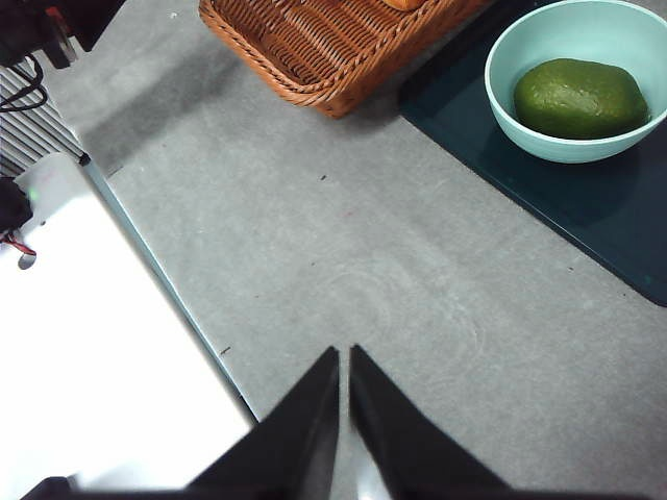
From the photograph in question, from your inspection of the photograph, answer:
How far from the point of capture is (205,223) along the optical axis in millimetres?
403

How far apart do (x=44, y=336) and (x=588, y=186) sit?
0.44m

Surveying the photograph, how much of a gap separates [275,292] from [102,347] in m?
0.15

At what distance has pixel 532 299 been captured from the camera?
1.021ft

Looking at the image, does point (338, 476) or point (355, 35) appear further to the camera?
point (355, 35)

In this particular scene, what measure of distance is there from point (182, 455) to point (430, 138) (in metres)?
0.30

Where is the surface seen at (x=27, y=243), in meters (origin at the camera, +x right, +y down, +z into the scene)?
(-0.294, -0.005, 0.442)

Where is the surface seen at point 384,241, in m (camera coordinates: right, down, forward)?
(0.032, -0.006, 0.355)

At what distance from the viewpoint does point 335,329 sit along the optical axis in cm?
33.6

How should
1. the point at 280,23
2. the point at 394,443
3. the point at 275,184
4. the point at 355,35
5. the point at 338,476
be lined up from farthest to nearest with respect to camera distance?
the point at 280,23, the point at 355,35, the point at 275,184, the point at 338,476, the point at 394,443

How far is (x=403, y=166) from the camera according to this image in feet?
1.24

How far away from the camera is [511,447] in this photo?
0.921 ft

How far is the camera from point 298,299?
35.2 cm

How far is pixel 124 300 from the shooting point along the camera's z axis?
0.39 metres

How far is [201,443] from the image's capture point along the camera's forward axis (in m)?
0.33

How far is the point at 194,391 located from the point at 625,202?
1.075ft

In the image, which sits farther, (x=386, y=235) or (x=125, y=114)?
(x=125, y=114)
